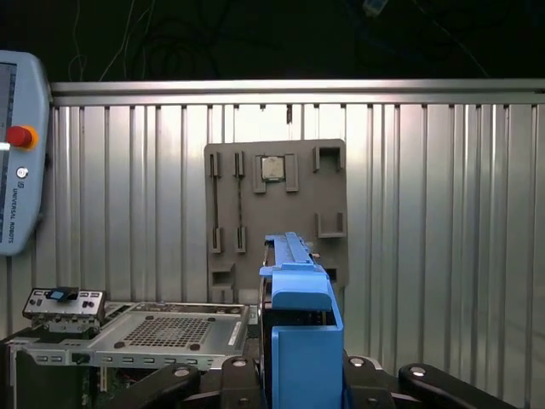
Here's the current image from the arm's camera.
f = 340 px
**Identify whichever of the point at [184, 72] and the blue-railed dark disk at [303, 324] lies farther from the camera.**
the point at [184, 72]

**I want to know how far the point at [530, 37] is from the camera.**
1.30 metres

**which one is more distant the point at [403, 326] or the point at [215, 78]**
the point at [215, 78]

